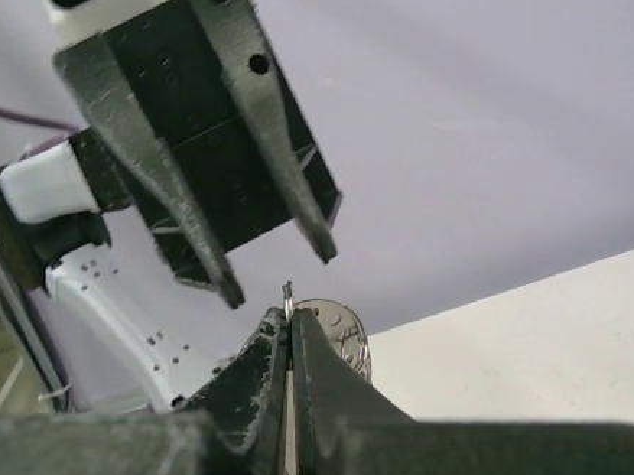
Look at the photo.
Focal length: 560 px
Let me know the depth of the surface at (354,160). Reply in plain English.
The camera is 77.9cm from the surface at (354,160).
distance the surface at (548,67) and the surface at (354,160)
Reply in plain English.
About 29.7cm apart.
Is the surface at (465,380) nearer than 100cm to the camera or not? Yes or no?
Yes.
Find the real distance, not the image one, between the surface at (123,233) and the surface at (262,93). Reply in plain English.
About 59.6cm.
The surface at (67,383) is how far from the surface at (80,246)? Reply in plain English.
~32.9cm
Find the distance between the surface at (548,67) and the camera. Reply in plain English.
It's 79.0cm away.
